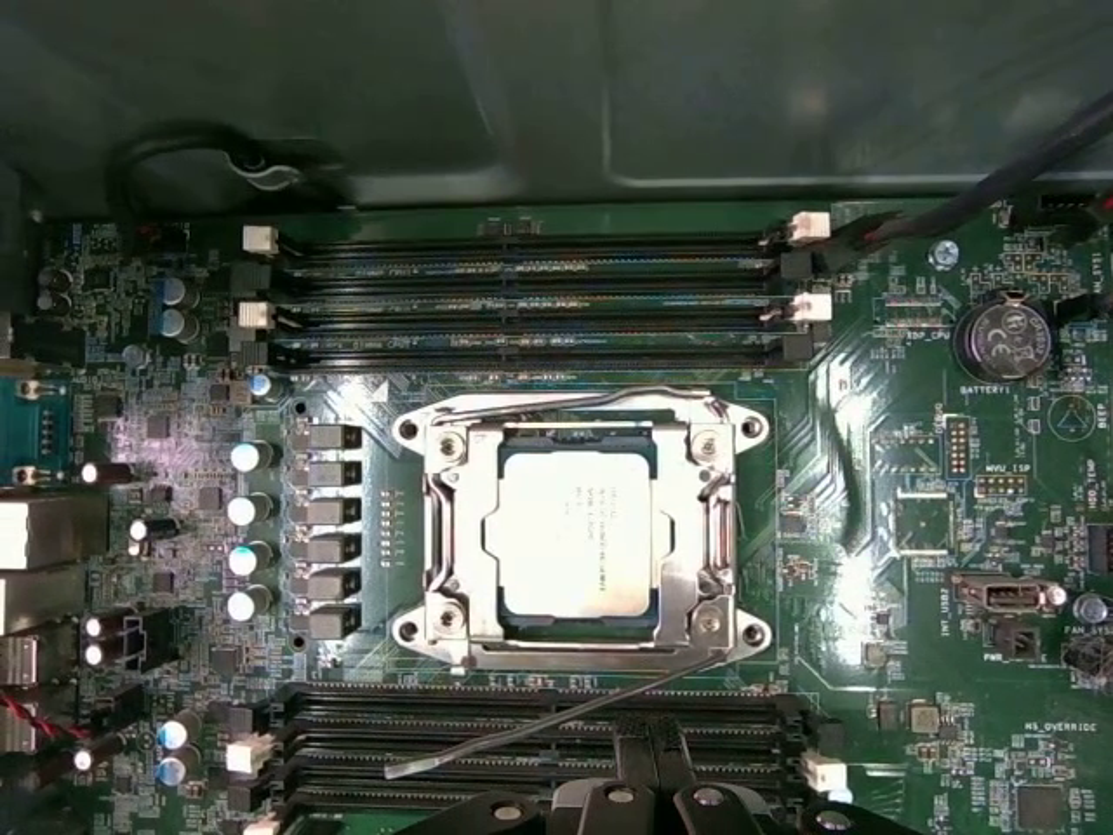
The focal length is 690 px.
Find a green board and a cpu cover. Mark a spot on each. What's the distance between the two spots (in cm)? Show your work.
Green board: pixel (868, 437), depth ≈ 18.8 cm
Cpu cover: pixel (458, 521), depth ≈ 18.1 cm
Gap in the image plane ≈ 11.3 cm
Depth gap = 18.8 - 18.1 = 0.7 cm
Distance = sqrt(gap in the image plane^2 + depth gap^2) = sqrt(11.3^2 + 0.7^2) = 11.3 cm
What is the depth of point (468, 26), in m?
0.119
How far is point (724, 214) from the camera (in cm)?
18.3
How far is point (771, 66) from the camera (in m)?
0.128
